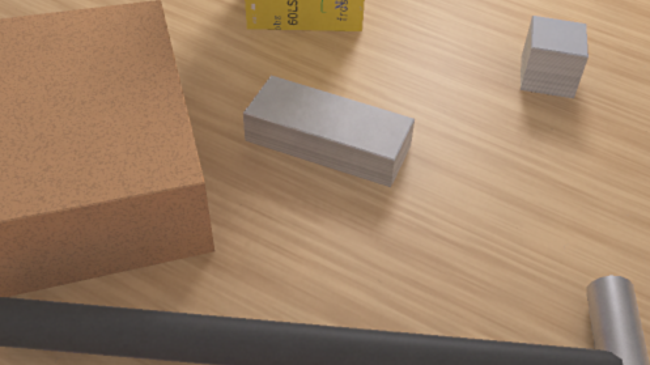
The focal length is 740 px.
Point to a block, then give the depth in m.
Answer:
(328, 130), 0.482 m

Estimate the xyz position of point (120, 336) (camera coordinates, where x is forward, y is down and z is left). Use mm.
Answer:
(386, 77, 102)

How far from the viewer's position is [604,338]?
389 mm

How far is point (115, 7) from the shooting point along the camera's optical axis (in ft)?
1.656

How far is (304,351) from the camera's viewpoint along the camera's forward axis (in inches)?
14.97

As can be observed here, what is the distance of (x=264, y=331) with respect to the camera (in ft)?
1.264

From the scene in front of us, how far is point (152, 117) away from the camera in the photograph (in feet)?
1.429

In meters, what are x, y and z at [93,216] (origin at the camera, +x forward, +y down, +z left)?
(0.399, 0.017, 0.119)

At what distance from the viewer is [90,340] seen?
1.271 ft

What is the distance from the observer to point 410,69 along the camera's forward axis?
0.567 m

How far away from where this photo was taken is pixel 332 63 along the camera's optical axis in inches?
22.41

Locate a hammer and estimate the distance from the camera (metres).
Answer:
(382, 357), 0.378 metres
